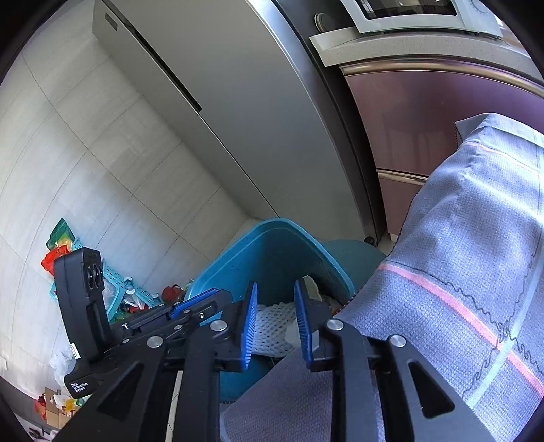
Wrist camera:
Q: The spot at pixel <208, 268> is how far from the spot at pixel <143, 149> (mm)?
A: 1071
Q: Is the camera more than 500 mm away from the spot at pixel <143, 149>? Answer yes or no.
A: Yes.
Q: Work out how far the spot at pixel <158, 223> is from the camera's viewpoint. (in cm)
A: 113.9
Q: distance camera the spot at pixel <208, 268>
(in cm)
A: 28.3
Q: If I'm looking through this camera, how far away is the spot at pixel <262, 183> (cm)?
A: 91.4
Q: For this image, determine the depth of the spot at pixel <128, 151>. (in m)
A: 0.892
